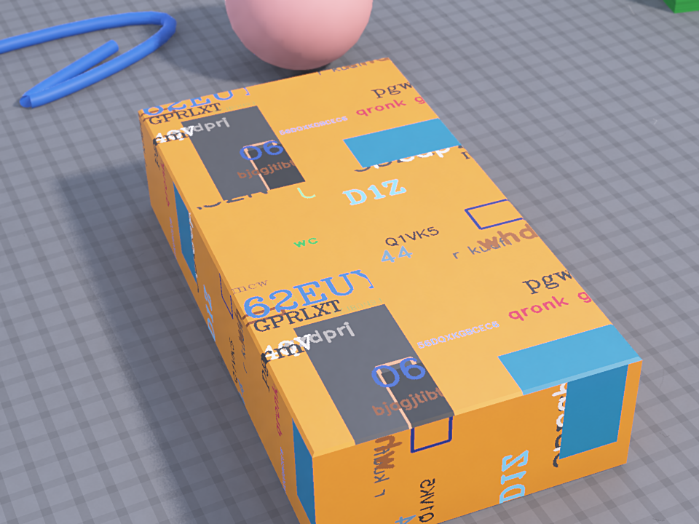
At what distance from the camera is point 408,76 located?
51.6 cm

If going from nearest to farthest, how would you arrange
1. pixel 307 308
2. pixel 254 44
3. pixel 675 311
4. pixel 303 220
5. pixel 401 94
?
pixel 307 308
pixel 303 220
pixel 675 311
pixel 401 94
pixel 254 44

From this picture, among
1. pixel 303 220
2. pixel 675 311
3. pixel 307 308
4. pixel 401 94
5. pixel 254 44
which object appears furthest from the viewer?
pixel 254 44

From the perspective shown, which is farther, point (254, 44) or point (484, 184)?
point (254, 44)

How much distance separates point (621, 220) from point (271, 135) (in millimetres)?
120

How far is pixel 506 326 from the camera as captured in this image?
340mm

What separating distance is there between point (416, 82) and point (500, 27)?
5.6 cm

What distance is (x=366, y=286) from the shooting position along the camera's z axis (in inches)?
13.92

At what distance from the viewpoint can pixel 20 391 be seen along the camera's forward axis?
1.248 ft

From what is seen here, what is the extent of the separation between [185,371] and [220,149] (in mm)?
70

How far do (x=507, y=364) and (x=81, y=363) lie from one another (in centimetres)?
13.3

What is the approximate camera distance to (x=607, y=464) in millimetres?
350

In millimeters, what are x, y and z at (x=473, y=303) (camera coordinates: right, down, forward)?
(32, 11, 347)

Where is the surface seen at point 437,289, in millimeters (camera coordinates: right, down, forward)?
(23, 7, 352)

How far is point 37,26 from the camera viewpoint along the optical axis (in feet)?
1.818

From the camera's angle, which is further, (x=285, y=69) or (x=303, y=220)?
(x=285, y=69)

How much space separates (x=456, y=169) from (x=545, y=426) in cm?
9.6

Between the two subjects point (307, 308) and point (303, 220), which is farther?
point (303, 220)

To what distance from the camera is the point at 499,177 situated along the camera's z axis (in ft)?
1.510

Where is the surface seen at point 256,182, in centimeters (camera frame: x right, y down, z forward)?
(-2.7, -2.4, 39.3)

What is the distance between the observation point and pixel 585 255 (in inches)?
16.73

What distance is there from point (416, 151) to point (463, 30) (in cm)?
15.5

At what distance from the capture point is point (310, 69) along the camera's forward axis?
0.521 metres
